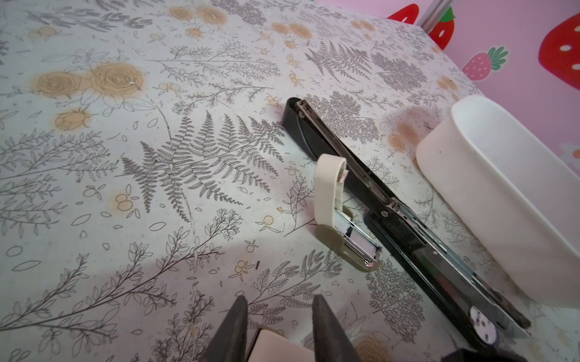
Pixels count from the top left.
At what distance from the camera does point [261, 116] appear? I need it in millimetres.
227
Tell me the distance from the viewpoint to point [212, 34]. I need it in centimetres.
26.7
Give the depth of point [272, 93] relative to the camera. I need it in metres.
0.252
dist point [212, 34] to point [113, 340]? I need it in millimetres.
312
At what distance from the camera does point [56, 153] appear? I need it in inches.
5.8
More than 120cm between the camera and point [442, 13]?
no
